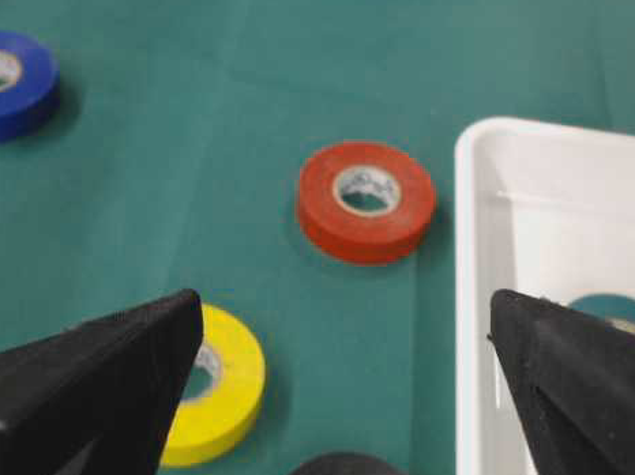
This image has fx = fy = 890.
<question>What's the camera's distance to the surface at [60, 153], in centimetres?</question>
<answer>The surface at [60, 153] sits about 47.8 centimetres away.</answer>
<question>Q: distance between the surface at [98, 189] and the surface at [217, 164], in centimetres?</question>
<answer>Around 6.4 centimetres, point to point.</answer>
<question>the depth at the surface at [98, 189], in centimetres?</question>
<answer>About 46.4 centimetres from the camera.</answer>
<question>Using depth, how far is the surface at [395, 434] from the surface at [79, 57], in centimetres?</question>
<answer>The distance is about 29.2 centimetres.</answer>
